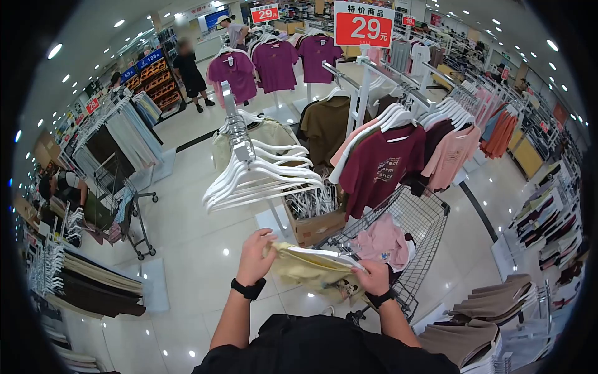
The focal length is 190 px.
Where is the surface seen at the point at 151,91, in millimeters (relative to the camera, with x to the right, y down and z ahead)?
(-3234, -2150, 2670)

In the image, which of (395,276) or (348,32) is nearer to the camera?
(348,32)

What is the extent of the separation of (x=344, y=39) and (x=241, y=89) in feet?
4.731

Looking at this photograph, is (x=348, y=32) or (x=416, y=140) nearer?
(x=348, y=32)

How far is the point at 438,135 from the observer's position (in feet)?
2.303

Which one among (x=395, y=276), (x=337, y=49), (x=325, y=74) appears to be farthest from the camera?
(x=325, y=74)

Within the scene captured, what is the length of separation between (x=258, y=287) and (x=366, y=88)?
867mm

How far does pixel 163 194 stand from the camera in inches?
83.69

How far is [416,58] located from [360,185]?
2.820 meters

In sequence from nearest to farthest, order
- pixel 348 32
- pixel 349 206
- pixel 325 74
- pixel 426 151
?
pixel 348 32
pixel 426 151
pixel 349 206
pixel 325 74

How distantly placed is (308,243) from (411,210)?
2.878ft

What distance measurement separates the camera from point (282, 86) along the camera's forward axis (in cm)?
189.8

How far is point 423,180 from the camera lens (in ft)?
3.409

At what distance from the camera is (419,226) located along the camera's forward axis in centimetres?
122.9

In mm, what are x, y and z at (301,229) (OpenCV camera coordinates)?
(-13, 242, 1260)

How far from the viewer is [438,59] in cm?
214.0

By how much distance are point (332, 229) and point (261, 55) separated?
1.844 m

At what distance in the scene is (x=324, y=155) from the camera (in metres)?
1.386

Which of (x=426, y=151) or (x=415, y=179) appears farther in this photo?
(x=415, y=179)

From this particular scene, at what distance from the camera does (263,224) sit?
5.582 feet

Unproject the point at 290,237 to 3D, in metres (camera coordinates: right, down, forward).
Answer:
(-0.120, 0.410, 1.722)

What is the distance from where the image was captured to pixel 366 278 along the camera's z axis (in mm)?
456

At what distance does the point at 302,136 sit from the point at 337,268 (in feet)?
2.933
